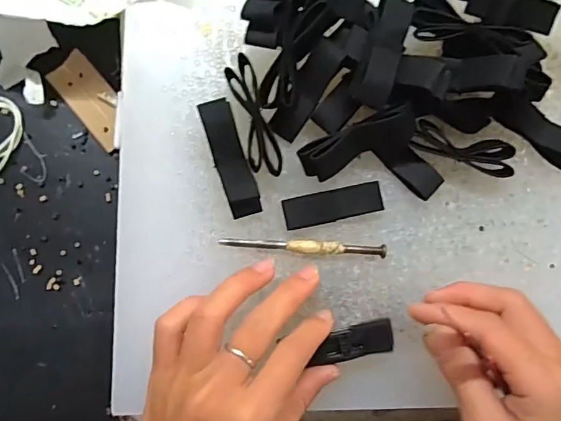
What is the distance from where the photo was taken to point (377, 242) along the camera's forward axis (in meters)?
0.27

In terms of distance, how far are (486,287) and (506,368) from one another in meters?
0.05

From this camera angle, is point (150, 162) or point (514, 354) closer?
point (514, 354)

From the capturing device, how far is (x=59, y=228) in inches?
12.16

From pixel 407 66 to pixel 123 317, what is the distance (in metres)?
0.20

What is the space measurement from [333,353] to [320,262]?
0.05 metres

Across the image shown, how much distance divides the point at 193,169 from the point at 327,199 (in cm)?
7.7

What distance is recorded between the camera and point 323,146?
0.854 ft

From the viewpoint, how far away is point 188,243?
0.27 m

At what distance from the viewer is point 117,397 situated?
0.835 feet

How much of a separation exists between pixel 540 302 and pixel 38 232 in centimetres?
31.6

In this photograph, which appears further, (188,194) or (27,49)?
(27,49)

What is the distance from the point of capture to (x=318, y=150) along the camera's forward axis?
0.850 ft

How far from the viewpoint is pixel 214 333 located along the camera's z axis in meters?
0.22

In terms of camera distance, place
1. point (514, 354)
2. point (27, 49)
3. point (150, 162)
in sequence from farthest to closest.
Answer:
point (27, 49), point (150, 162), point (514, 354)

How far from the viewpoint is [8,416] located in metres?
0.29

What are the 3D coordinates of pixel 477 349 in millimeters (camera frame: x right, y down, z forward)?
(96, 68, 221)

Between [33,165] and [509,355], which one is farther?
[33,165]

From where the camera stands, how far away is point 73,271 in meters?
0.31

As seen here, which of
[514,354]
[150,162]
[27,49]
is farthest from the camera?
[27,49]

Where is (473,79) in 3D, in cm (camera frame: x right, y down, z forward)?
(10.6, -7.1, 26.0)

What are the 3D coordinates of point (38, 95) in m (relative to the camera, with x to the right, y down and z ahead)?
(-0.148, -0.069, 0.307)

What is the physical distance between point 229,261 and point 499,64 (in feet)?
0.59
